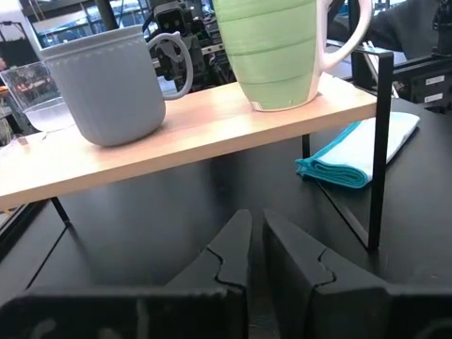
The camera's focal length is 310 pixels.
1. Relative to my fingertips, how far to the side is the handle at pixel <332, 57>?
3in to the right
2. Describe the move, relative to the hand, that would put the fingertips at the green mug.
1in to the right / 3in up / 6in forward
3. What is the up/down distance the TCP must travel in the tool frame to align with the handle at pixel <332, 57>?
2in up
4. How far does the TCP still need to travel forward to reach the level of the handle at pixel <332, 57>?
7in
